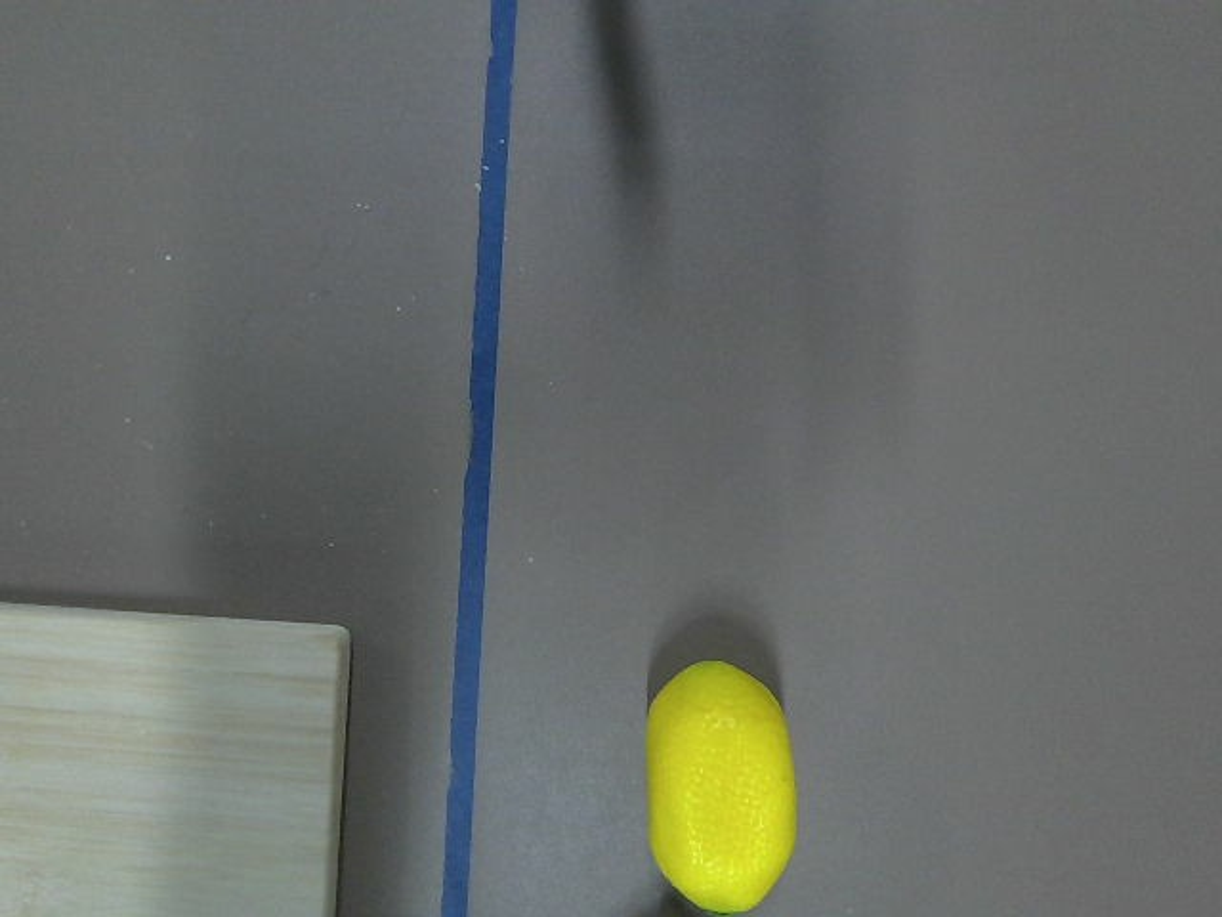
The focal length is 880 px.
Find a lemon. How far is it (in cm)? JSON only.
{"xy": [722, 784], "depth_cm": 30.3}
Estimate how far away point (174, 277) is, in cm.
34.6
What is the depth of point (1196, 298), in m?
0.35
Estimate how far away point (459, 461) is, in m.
0.35
